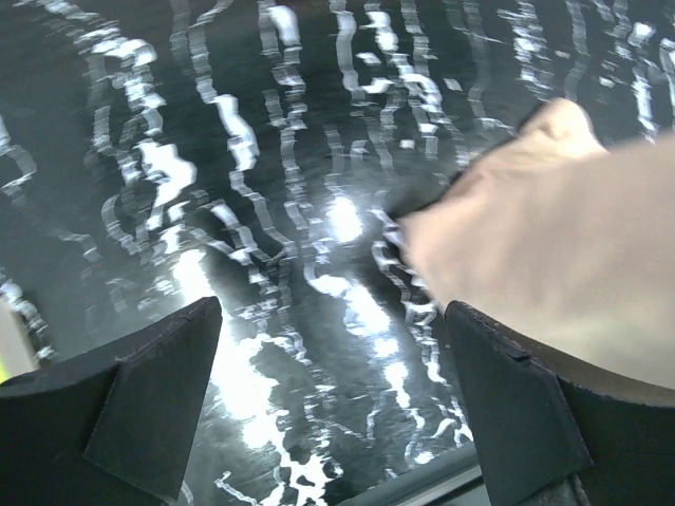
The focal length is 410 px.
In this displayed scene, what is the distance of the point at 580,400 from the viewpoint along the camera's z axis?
0.233 ft

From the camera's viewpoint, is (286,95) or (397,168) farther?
(397,168)

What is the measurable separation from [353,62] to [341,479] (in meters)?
0.324

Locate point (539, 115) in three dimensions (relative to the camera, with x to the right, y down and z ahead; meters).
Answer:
(0.166, -0.113, 0.338)

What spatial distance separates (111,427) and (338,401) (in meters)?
0.266

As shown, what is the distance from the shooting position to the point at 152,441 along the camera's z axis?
93mm

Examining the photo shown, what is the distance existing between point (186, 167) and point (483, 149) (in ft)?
0.744

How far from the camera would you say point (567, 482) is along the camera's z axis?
0.074m

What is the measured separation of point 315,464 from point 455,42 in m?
0.348

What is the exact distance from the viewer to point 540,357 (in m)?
0.093

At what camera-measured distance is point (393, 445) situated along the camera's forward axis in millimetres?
338

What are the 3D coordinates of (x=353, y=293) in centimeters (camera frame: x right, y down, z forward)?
(1.2, 3.1, 31.7)

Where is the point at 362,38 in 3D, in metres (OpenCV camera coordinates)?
(0.019, -0.157, 0.301)

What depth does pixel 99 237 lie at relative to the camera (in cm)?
27.5

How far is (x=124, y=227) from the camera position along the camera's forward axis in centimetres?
27.8

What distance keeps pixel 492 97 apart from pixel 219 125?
213 mm

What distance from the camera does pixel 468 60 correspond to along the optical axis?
0.320 metres

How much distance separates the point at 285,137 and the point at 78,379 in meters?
0.247

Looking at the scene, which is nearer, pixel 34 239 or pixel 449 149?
pixel 34 239

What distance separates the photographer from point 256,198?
0.295 metres

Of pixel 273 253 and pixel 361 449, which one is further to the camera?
pixel 361 449
